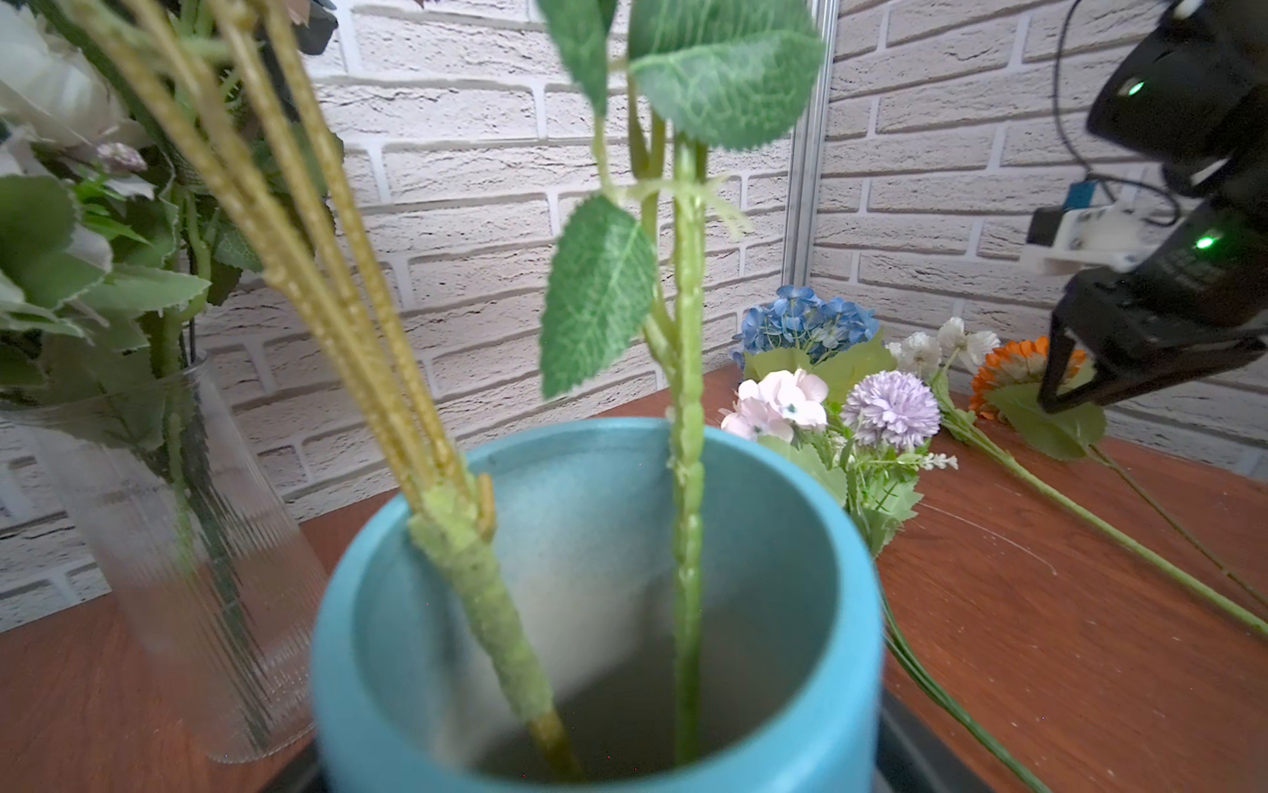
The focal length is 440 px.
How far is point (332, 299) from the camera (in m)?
0.055
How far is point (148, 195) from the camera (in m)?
0.150
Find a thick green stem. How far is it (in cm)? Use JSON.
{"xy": [895, 640], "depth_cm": 27.4}
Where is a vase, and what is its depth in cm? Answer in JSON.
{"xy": [205, 557], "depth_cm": 21.9}
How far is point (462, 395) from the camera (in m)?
0.504
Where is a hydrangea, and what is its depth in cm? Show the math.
Location: (812, 323)
Opposite edges: (741, 327), (877, 321)
Size in the image = sqrt((877 - 741)^2 + (327 - 321)^2) = 136 px
Real size: about 16.1 cm
Distance from the camera = focal length * real size / size in the image = 440 * 16.1 / 136 = 52.1 cm
